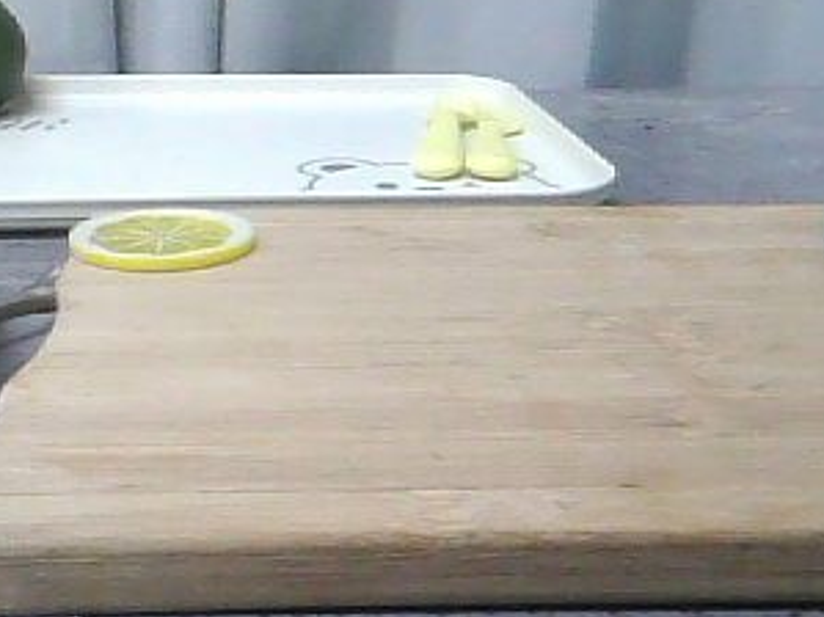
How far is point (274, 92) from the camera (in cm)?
73.4
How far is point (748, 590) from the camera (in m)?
0.260
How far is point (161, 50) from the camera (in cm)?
77.9
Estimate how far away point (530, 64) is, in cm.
81.2
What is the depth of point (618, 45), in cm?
82.7
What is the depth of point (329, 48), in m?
0.833
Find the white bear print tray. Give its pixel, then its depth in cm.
(420, 155), 56.7 cm
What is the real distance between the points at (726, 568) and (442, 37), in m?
0.640
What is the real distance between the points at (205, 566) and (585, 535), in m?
0.072
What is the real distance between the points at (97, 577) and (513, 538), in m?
0.079
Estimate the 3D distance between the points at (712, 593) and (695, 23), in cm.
69.3
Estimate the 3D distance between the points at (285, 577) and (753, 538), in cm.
8.9
